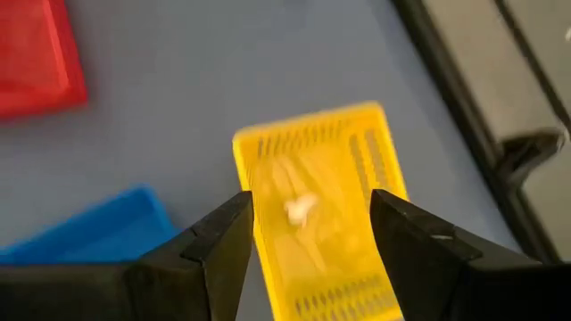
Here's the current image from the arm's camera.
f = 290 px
Operator: Please give the three-axis offset from the jaws to the blue basket @ 126,226.
Robot: Left by 0.136 m / down by 0.076 m / forward by 0.099 m.
Operator: If the hand keeps moving straight where it points, how far until the fingertips are level with the yellow basket @ 319,155?
Robot: 0.151 m.
Operator: how much left or right till im lined up with the yellow basket @ 319,155
Robot: Right by 0.022 m.
